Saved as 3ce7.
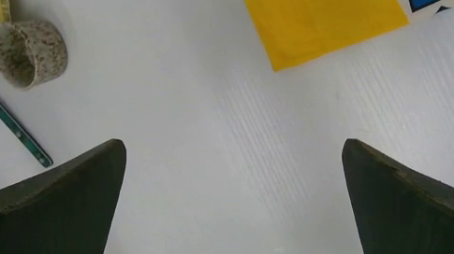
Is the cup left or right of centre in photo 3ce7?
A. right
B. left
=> B
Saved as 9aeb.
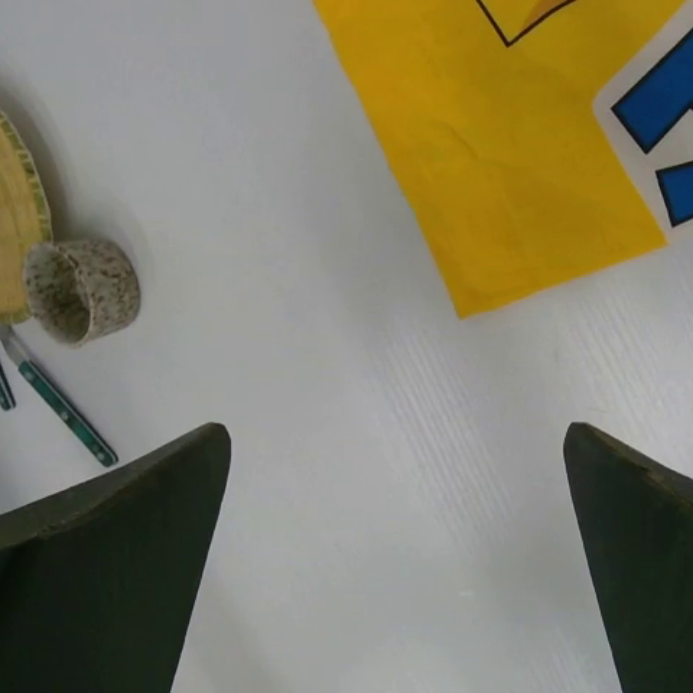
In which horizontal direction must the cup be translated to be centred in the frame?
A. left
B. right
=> B
